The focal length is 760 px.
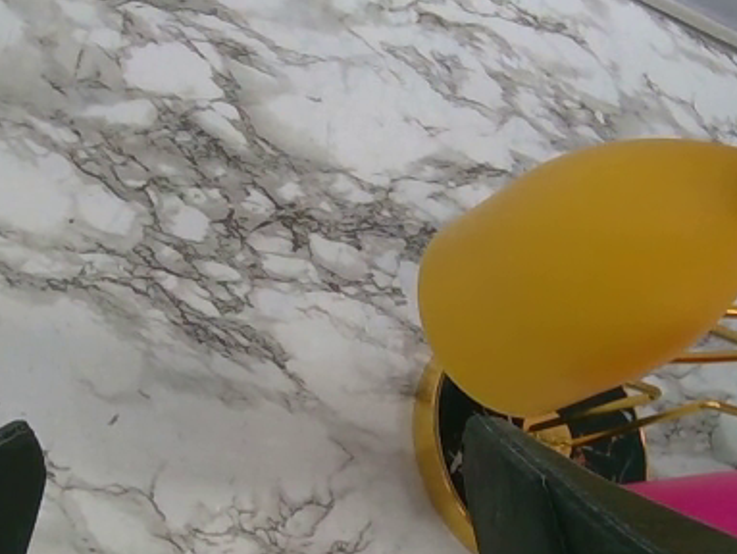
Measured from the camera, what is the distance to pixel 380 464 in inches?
15.95

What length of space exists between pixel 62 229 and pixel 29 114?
68 millimetres

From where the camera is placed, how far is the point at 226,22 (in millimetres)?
475

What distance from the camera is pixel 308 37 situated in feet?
1.648

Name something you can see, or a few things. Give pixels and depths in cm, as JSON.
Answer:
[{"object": "yellow bowl", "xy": [601, 270], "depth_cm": 22.3}]

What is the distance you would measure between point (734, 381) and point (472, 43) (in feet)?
1.021

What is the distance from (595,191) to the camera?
227mm

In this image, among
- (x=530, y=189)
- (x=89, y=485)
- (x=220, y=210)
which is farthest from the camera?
(x=220, y=210)

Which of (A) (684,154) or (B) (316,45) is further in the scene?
(B) (316,45)

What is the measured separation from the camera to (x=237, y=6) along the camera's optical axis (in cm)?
48.4

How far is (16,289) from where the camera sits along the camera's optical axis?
348mm

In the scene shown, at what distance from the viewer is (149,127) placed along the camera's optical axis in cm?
41.9

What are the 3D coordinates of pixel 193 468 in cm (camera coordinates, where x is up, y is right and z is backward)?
(-9.3, -8.5, -35.5)

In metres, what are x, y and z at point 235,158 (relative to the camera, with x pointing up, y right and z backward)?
(0.068, -0.077, -0.438)

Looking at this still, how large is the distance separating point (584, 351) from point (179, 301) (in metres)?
0.223

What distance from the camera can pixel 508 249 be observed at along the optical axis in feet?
0.792

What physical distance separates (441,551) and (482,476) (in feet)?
0.945

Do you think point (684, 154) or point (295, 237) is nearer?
point (684, 154)
